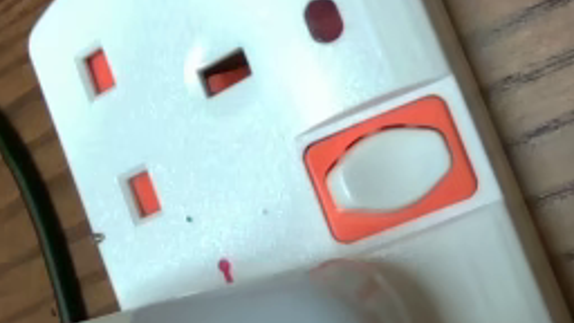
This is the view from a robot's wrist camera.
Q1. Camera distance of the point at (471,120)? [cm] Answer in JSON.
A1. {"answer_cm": 10.5}

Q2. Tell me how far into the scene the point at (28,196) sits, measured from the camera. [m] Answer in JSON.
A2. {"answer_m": 0.160}

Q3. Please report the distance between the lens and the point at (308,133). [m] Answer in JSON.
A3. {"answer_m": 0.107}

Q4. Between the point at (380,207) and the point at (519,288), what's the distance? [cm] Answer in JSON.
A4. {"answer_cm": 2.2}

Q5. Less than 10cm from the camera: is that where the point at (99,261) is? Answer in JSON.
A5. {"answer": false}

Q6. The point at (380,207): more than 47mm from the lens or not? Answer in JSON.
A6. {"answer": true}

